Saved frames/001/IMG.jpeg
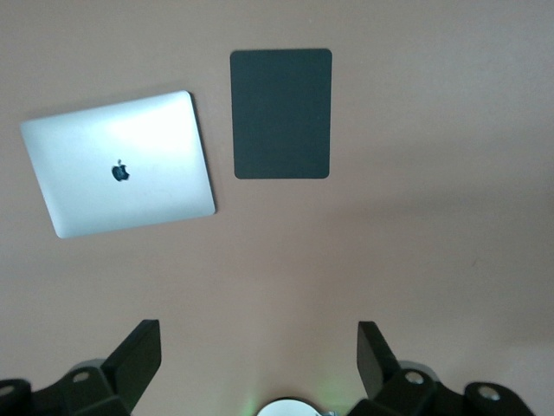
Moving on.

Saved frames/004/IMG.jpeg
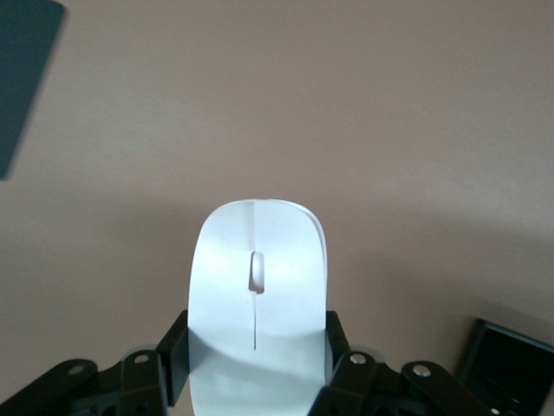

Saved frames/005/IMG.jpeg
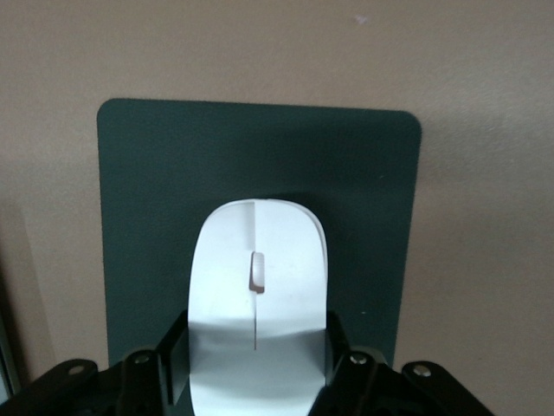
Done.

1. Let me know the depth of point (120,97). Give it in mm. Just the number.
167
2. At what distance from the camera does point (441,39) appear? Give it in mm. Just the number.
161
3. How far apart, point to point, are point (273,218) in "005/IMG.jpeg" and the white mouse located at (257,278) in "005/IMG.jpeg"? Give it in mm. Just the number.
25
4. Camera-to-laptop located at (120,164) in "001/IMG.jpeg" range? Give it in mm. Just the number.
580
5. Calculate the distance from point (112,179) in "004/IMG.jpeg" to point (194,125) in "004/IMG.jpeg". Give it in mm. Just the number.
107
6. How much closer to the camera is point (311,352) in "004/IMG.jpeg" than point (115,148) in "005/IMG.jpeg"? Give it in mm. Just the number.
34
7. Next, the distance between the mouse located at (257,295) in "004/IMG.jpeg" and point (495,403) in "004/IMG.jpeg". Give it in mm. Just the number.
298
